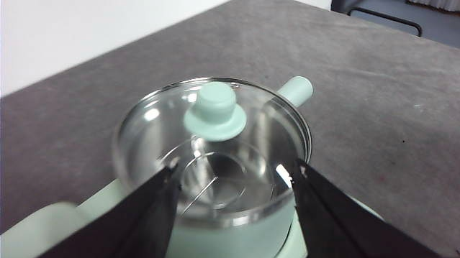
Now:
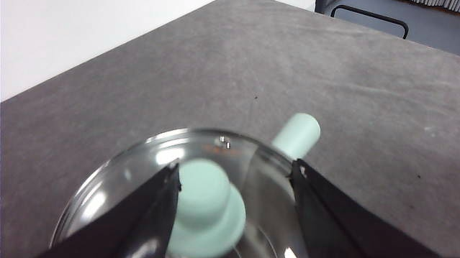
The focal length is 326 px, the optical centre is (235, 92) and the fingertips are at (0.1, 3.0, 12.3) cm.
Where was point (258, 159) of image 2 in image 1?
[260, 101]
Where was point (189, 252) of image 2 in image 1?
[204, 134]
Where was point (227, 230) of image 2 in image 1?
[230, 126]
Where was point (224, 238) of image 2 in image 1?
[229, 130]
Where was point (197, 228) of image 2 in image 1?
[210, 122]
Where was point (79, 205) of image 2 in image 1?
[141, 112]
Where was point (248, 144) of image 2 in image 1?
[254, 88]
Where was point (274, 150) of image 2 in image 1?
[272, 94]
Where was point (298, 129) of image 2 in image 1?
[294, 87]
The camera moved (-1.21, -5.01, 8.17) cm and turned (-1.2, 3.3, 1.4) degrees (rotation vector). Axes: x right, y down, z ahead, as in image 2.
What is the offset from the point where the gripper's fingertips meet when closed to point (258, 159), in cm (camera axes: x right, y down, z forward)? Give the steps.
Same point in image 1: (260, 101)
Lens distortion: small
Corrected for the turn = (260, 101) rotated by (1.2, -3.3, -1.4) degrees = (241, 94)
Disparity in y = 94 - 159 = -65 px
Pixels from centre = 94 - 92 = 2 px
Depth = (focal length * move down - pixels from centre * move ahead) / disparity = (326 * (-5.01) - 2 * 8.17) / (-65) = (-1633.26 - 16.34) / (-65) = -1649.6 / (-65) = 25.4 cm
Right of the camera = (x - centre x) * depth / focal length = (258 - 235) * 25.4 / 326 = 1.8 cm
Down from the camera = (y - centre y) * depth / focal length = (159 - 92) * 25.4 / 326 = 5.2 cm
From the fingertips = (right, down, depth) - fingertips = (1.8, 5.2, 25.4) - (0.1, 3.0, 12.3) = (1.7, 2.2, 13.1) cm
If I closed now, would that point be between the fingertips? no
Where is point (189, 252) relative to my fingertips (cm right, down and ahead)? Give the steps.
Same point in image 1: (204, 134)
Lens distortion: small
Corrected for the turn = (204, 134) rotated by (1.2, -3.3, -1.4) degrees = (186, 128)
Disparity in y = 128 - 252 = -124 px
Pixels from centre = 128 - 92 = 36 px
Depth = (focal length * move down - pixels from centre * move ahead) / disparity = (326 * (-5.01) - 36 * 8.17) / (-124) = (-1633.26 - 294.12) / (-124) = -1927.38 / (-124) = 15.5 cm
Right of the camera = (x - centre x) * depth / focal length = (189 - 235) * 15.5 / 326 = -2.2 cm
Down from the camera = (y - centre y) * depth / focal length = (252 - 92) * 15.5 / 326 = 7.6 cm
From the fingertips = (right, down, depth) - fingertips = (-2.2, 7.6, 15.5) - (0.1, 3.0, 12.3) = (-2.3, 4.6, 3.2) cm
If I closed now, would that point be between the fingertips? no
